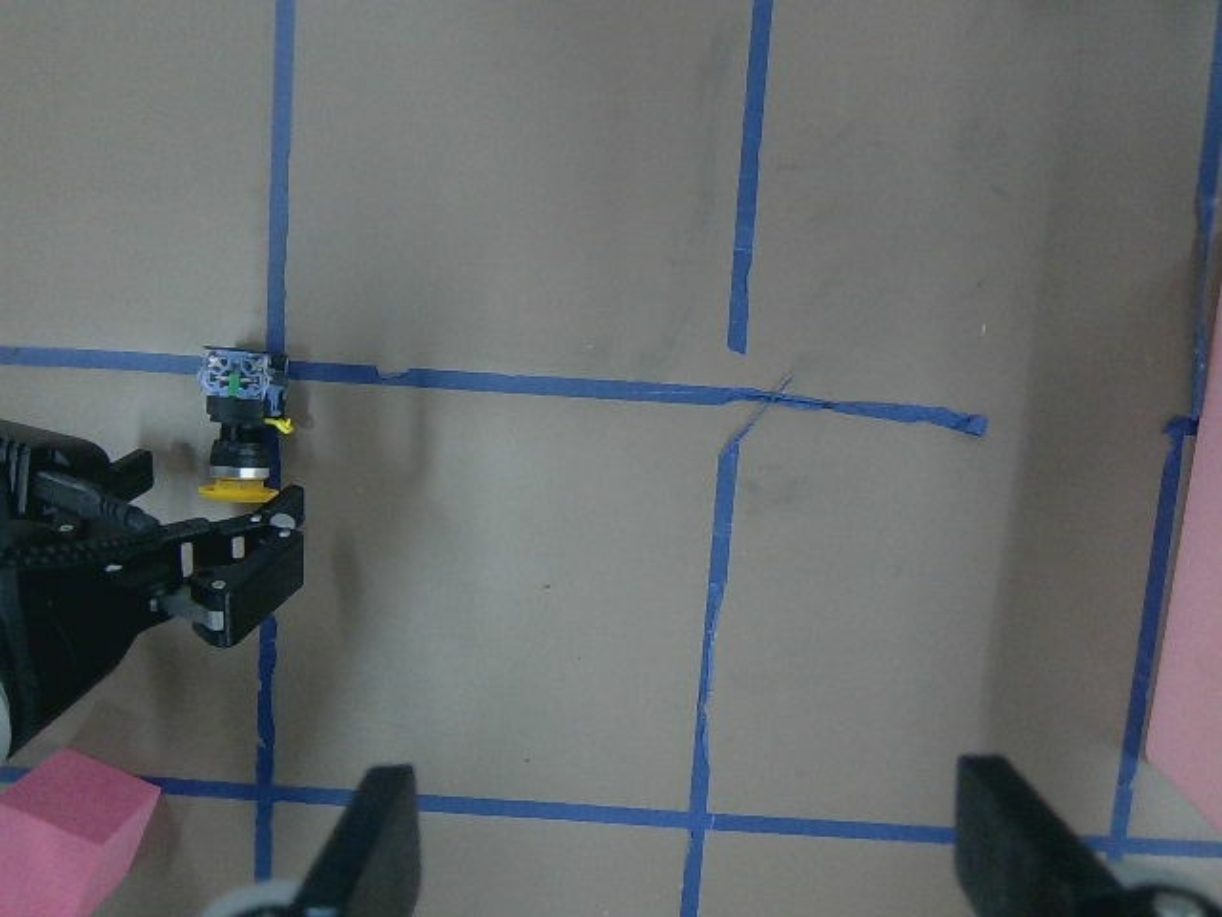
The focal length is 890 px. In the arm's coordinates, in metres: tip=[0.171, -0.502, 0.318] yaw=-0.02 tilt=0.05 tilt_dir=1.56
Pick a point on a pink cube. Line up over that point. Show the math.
Pink cube: at (73, 816)
Going straight down, the gripper lands at: (643, 538)
Offset right in the image: about -0.293 m
Offset up in the image: about -0.131 m
Image right, in the arm's axes = (cos(yaw), sin(yaw)) = (cos(-0.02), sin(-0.02)) = (1.000, -0.020)
Image up, in the arm's axes = (-sin(yaw), cos(yaw)) = (0.020, 1.000)
Move = offset right * image right + offset up * image up = -0.293 * (1.000, -0.020) + (-0.131) * (0.020, 1.000) = (-0.296, -0.125) m
Target = tip + move = (0.171, -0.502) + (-0.296, -0.125) = (-0.125, -0.627) m
Length of the move = sqrt((-0.296)^2 + (-0.125)^2) = 0.321 m
Already lined up (within 0.02 m)? 0.321 >= 0.02, so no
